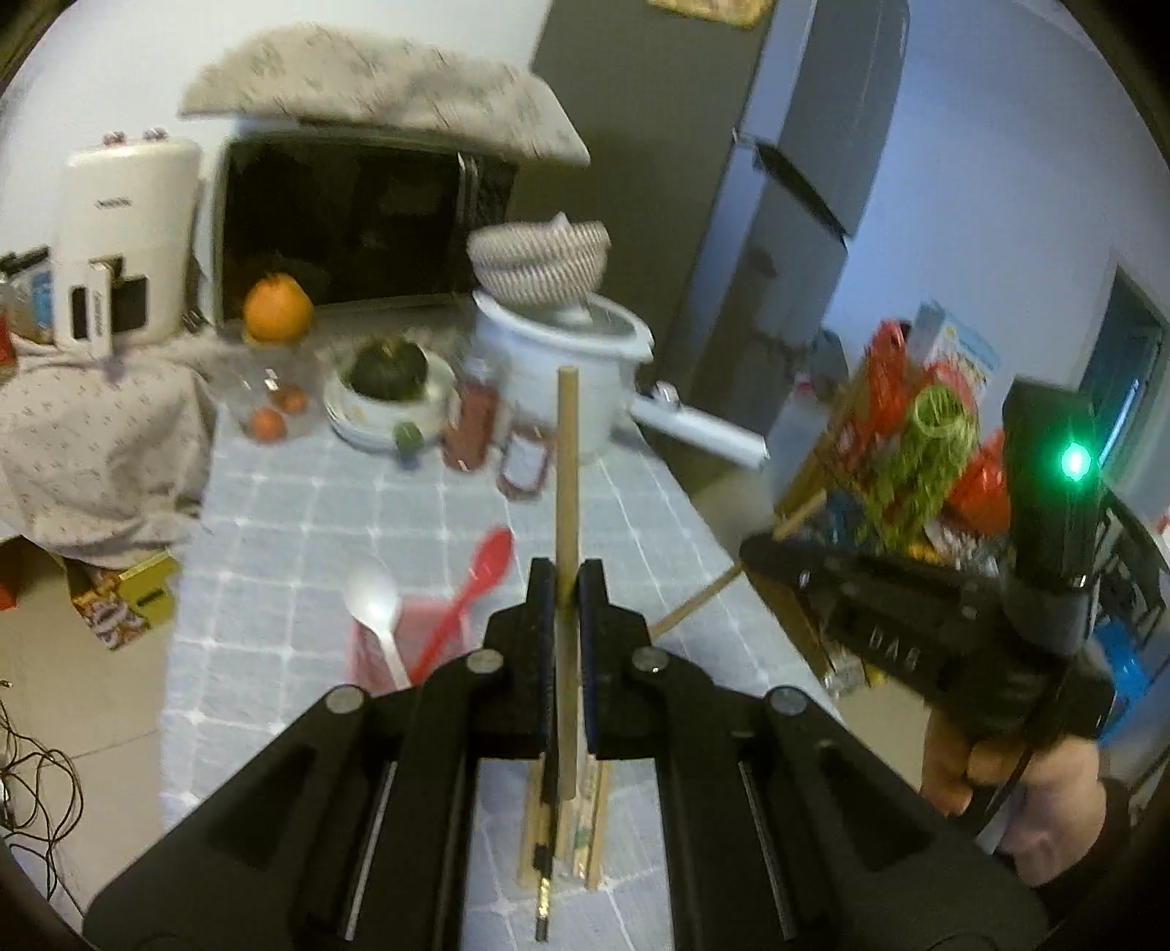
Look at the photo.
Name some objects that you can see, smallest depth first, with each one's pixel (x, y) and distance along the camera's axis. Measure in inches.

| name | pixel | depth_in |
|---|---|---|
| white spoon | [371, 595] | 9.5 |
| red spoon | [491, 562] | 10.5 |
| orange fruit | [276, 309] | 15.4 |
| orange fruit | [268, 425] | 17.9 |
| glass jar | [273, 391] | 18.0 |
| glass jar | [529, 443] | 18.6 |
| white bowl | [375, 418] | 18.7 |
| black microwave oven | [354, 215] | 18.7 |
| woven basket | [522, 265] | 18.7 |
| glass jar | [474, 405] | 19.0 |
| dark green pumpkin | [386, 369] | 19.4 |
| white electric cooking pot | [607, 344] | 19.5 |
| orange fruit | [289, 399] | 19.6 |

